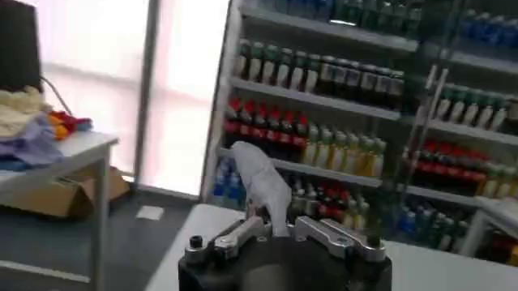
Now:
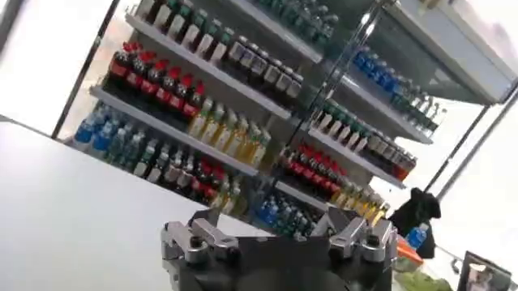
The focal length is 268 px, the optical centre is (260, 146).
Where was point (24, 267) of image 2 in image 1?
out of view
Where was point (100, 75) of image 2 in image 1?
[219, 136]
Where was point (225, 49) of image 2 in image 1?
[316, 74]
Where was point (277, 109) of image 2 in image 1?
[384, 113]
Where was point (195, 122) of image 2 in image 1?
[307, 151]
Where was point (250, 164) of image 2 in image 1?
[372, 176]
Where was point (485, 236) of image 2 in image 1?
out of view
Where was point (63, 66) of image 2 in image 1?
[184, 134]
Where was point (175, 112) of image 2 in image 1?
[287, 147]
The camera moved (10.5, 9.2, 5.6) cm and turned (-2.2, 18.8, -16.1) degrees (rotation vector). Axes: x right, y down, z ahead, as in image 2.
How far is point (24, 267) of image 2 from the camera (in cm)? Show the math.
In image 1: out of view, so can't triangulate
Estimated depth ≈ 29.9 cm
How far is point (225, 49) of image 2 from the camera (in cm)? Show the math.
In image 1: (316, 74)
Lens distortion: small
With the camera's turn undone = (316, 74) rotated by (2.2, -18.8, 16.1) degrees = (247, 71)
Shift in x = 247 − 225 = 22 px
Pixels from centre = 247 − 260 = -13 px
Depth = (focal length × move right − pixels from centre × move ahead) ÷ shift = (268 × 10.5 − (-13) × 5.6) ÷ 22 = (2814 − (-72.8)) ÷ 22 = 2886.8 ÷ 22 = 131.2 cm
